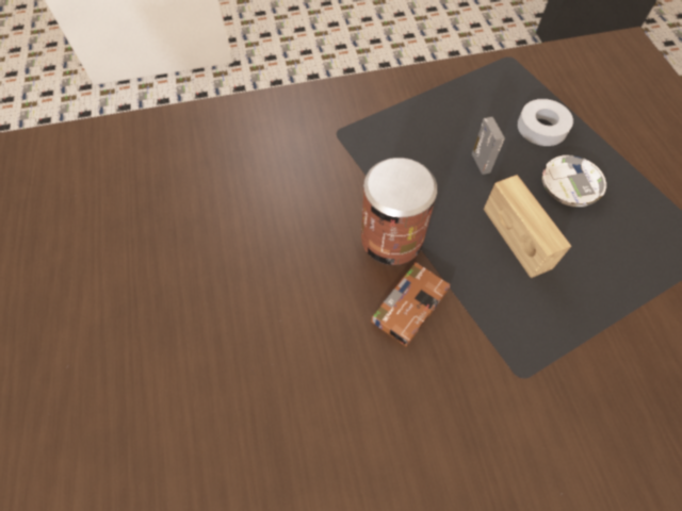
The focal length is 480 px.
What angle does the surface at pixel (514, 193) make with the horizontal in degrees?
0

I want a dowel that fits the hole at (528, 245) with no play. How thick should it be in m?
0.026

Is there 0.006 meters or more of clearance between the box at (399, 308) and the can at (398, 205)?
Yes

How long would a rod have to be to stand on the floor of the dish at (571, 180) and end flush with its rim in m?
0.011

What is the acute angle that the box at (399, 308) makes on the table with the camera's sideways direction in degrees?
52

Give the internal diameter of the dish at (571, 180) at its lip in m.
0.073

